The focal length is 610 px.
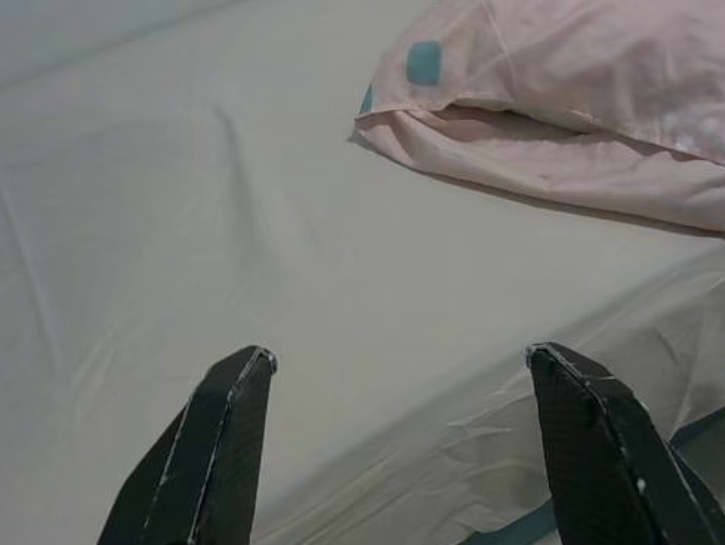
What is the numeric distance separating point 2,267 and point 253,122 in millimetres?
316

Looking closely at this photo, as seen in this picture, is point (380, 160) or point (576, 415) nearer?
point (576, 415)

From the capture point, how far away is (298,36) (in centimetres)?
84.2

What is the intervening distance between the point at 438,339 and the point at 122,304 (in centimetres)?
29.5

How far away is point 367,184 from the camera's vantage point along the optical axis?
1.899 ft

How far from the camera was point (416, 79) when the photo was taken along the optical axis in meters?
0.580

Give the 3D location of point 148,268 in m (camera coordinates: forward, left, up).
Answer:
(0.566, 0.207, 0.004)

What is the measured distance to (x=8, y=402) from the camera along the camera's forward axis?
0.495m

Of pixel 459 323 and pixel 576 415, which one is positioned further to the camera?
pixel 459 323

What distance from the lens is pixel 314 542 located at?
0.426m

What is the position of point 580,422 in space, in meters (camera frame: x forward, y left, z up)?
(0.088, -0.033, -0.023)

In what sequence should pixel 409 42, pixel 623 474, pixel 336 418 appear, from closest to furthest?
pixel 623 474 → pixel 336 418 → pixel 409 42

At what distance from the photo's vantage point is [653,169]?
502 mm

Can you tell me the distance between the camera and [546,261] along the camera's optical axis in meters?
0.494

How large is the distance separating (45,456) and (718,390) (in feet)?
2.013

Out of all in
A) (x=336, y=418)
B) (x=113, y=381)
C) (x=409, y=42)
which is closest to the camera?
(x=336, y=418)

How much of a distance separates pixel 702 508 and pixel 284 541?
392 millimetres

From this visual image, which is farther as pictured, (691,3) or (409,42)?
(409,42)

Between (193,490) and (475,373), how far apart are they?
39.1 centimetres

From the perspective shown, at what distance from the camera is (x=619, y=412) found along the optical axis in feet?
0.266

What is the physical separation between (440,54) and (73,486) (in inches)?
19.33

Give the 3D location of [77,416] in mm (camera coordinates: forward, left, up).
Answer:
(470, 232, -117)

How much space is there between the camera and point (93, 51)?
0.940 meters
